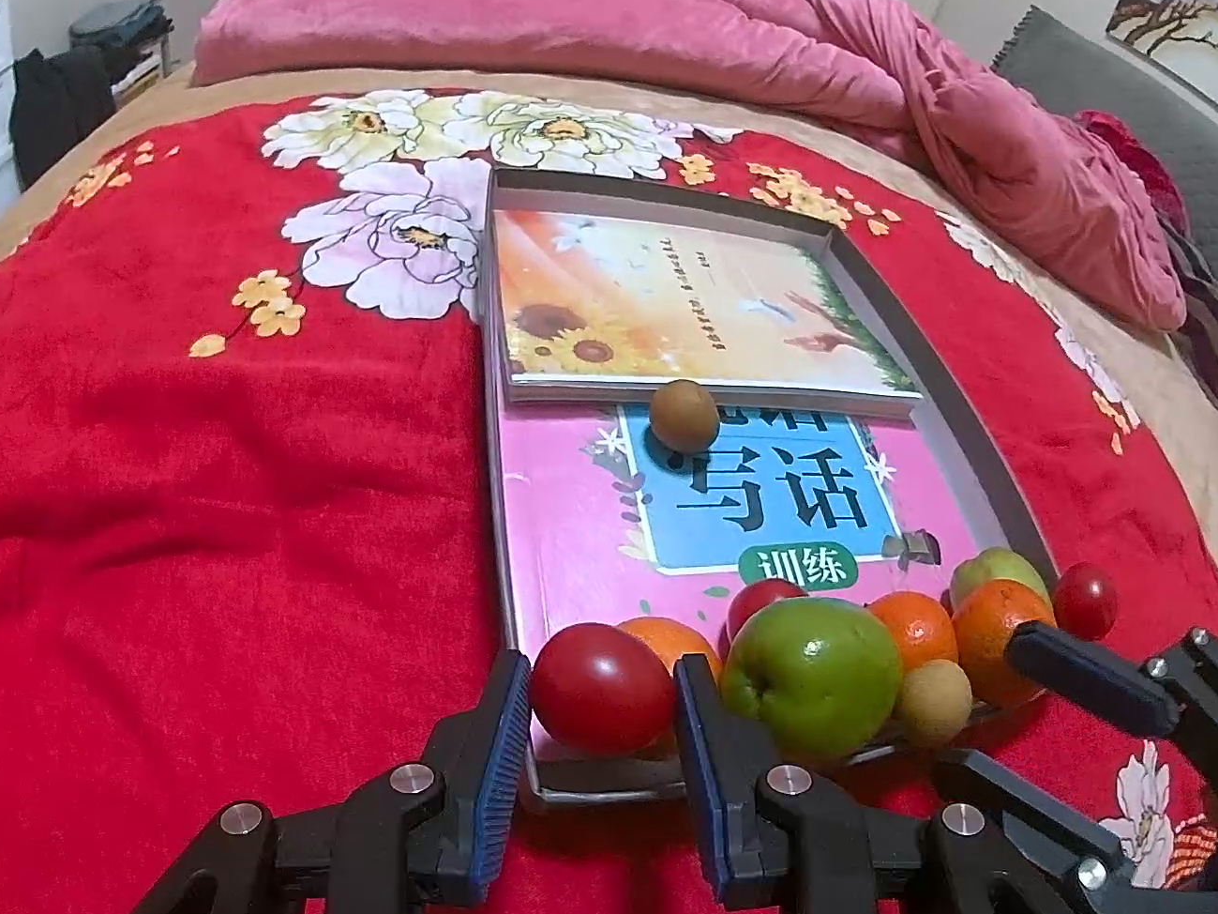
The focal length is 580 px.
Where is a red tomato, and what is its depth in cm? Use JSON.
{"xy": [600, 692], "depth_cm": 10.8}
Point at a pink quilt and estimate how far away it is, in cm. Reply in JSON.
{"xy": [840, 53], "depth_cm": 54.0}
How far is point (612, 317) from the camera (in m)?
0.24
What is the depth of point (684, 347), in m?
0.24
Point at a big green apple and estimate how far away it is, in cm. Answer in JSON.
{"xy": [814, 666], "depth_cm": 11.8}
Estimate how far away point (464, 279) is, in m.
0.25
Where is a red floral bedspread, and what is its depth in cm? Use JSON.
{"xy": [178, 514], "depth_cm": 16.2}
